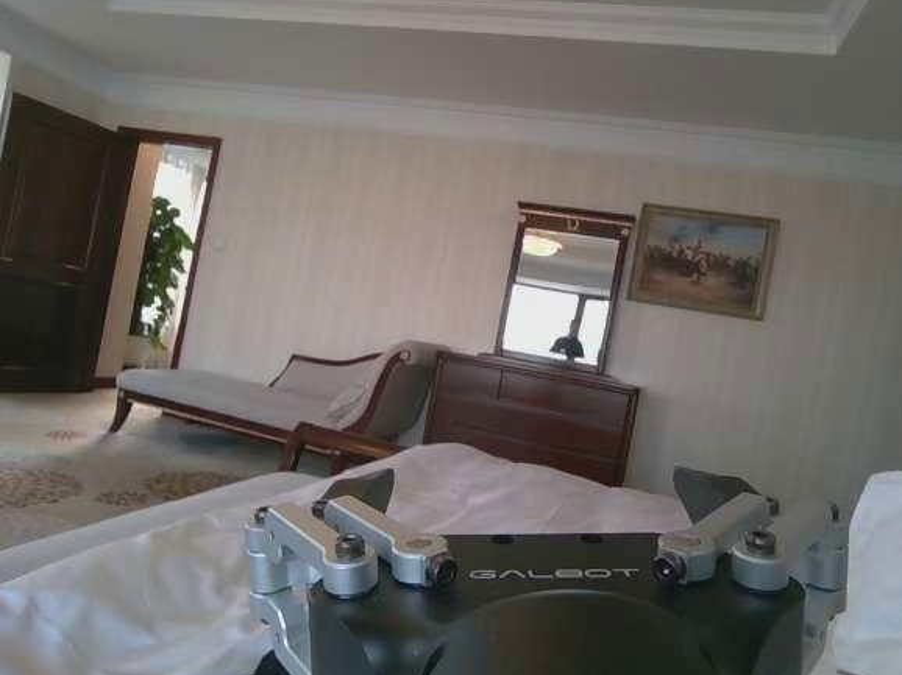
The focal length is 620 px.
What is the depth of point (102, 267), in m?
4.557
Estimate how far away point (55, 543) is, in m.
1.145
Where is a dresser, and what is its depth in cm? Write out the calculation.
Position in the image: (564, 418)
Endpoints: (432, 397), (631, 435)
Span in the image = √((631 - 432)² + (435 - 397)²) = 203 px
Actual span ≈ 111.3 cm
Distance from the camera = focal length · actual span / span in the image = 620 · 111.3 / 203 = 339.9 cm
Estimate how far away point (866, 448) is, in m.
3.401
